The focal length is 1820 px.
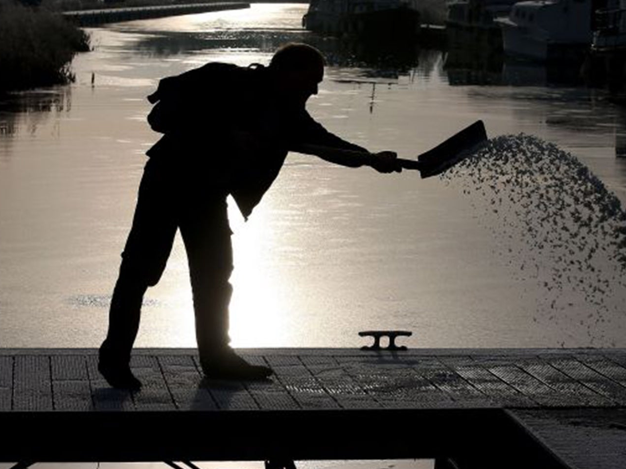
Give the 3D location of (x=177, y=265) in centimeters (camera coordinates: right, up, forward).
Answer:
(-120, -27, 1618)

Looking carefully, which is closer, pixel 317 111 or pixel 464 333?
pixel 464 333

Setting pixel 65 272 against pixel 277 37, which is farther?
pixel 277 37

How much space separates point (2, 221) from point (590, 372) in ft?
36.2

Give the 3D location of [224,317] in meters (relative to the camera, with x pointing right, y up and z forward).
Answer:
(-0.40, -0.38, 8.24)

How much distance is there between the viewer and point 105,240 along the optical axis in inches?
681

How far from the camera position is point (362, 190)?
21.7 metres

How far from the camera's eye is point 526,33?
5777cm

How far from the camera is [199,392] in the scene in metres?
8.08

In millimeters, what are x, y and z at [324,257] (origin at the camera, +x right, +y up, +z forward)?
(105, -210, 16299)

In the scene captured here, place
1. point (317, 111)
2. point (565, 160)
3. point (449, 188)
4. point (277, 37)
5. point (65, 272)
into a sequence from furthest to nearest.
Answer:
point (277, 37)
point (317, 111)
point (449, 188)
point (65, 272)
point (565, 160)

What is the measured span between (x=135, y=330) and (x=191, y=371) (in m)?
0.54

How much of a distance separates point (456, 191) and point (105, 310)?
8.53m

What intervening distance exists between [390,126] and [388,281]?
1519 cm

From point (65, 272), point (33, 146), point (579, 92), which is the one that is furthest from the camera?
point (579, 92)

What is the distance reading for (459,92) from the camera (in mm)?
41060

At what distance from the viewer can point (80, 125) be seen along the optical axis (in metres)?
29.8

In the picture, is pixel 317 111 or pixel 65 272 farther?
pixel 317 111

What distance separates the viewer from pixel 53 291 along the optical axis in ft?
47.5

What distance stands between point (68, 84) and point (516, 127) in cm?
1249

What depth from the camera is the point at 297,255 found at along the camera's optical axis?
1649cm

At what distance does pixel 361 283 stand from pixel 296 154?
11.5 m

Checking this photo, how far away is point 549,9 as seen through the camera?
57754 mm
